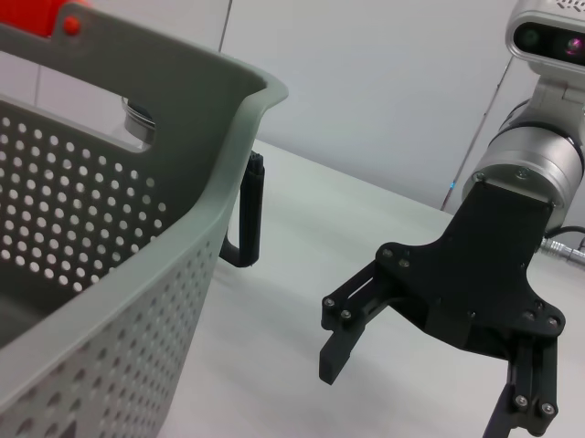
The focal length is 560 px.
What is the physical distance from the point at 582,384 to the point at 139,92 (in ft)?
1.397

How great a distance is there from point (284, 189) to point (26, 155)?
391 millimetres

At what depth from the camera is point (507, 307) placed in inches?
10.31

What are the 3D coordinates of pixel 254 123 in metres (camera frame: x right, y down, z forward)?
(-0.011, -0.035, 0.194)

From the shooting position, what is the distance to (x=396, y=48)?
0.742 metres

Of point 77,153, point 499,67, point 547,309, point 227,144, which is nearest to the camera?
point 227,144

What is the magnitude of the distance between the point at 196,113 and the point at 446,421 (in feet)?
0.861

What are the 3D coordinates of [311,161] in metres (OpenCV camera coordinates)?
(0.036, -0.088, 0.804)

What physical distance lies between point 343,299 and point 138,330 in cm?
13.7

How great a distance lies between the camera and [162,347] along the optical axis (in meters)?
0.214

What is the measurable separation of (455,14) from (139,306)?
0.668 metres

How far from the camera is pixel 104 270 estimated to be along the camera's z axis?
0.321m

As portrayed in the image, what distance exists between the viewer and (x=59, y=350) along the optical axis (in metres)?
0.113

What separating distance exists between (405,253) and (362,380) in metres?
0.138

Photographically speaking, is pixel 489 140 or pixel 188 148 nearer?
pixel 188 148

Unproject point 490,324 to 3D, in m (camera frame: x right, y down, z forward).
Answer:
(0.094, 0.047, 0.260)

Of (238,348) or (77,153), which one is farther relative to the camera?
(238,348)

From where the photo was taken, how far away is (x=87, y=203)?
0.310 metres

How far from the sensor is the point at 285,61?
2.569 feet

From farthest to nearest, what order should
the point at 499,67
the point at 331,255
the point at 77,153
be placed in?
the point at 499,67 → the point at 331,255 → the point at 77,153

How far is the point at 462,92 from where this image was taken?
2.434 ft

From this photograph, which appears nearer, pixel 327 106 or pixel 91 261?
pixel 91 261

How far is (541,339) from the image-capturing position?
0.255 meters
